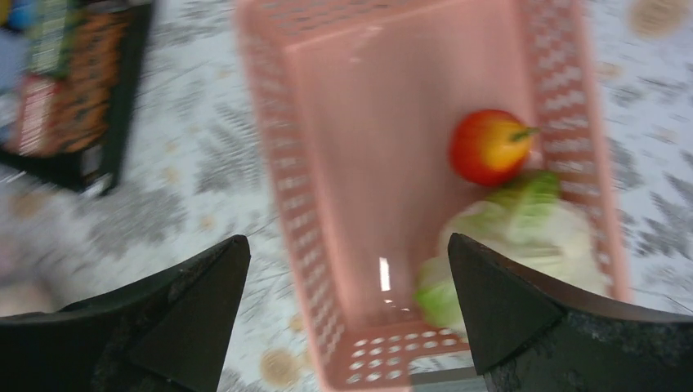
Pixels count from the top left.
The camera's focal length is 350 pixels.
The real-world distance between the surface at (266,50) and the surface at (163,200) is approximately 18.6 centimetres.
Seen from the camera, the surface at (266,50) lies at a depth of 26.4 centimetres.
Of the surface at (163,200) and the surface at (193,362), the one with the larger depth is the surface at (163,200).
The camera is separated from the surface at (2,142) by 33.8 centimetres.
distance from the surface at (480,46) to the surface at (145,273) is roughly 38.2 centimetres
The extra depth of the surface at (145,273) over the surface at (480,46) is 7.6 centimetres.
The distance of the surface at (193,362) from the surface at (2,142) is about 39.2 centimetres.
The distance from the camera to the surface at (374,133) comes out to 30.7 centimetres.
